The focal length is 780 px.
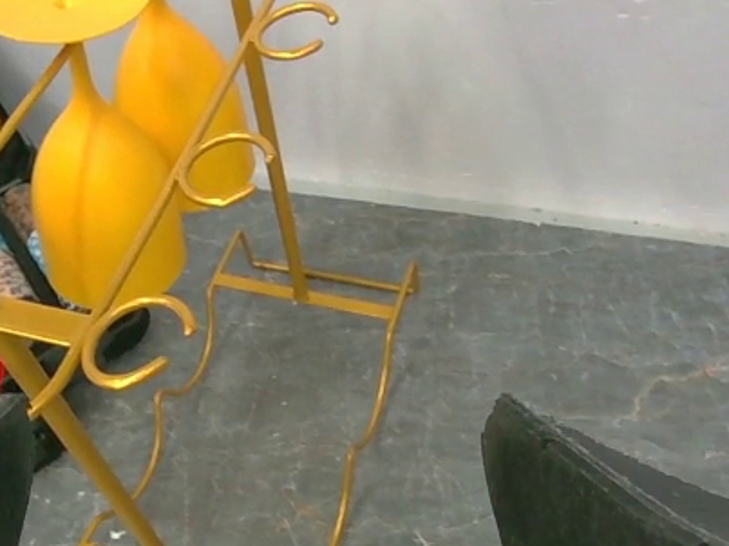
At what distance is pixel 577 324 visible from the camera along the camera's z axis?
61.6cm

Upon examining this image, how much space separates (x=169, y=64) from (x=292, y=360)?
0.870 ft

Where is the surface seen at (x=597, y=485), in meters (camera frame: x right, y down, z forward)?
(0.029, 0.027, 0.102)

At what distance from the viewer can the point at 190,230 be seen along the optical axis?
71.8cm

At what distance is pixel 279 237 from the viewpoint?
703 millimetres

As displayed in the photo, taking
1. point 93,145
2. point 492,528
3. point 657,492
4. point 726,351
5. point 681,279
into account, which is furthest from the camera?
point 681,279

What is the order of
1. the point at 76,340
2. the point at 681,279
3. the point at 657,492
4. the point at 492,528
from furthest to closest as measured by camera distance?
the point at 681,279 → the point at 492,528 → the point at 76,340 → the point at 657,492

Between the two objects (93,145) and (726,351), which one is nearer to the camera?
(93,145)

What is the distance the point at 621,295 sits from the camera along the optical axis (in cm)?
63.2

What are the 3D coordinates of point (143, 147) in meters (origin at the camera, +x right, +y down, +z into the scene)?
(-0.113, -0.064, 0.393)

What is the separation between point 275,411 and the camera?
58.6cm

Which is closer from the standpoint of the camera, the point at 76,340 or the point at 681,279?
the point at 76,340

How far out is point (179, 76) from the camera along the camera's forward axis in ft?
1.42

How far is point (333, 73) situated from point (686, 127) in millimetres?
275

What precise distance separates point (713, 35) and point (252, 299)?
0.38 meters

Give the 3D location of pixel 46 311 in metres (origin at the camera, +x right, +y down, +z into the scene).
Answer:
(-0.099, 0.012, 0.233)

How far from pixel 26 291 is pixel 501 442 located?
1.771 feet

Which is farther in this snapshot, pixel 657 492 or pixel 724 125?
pixel 724 125

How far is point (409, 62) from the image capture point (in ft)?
2.10

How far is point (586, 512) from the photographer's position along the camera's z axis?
10.5 cm

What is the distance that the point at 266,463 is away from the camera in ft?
1.83

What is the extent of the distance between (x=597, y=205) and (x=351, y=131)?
21.9 cm
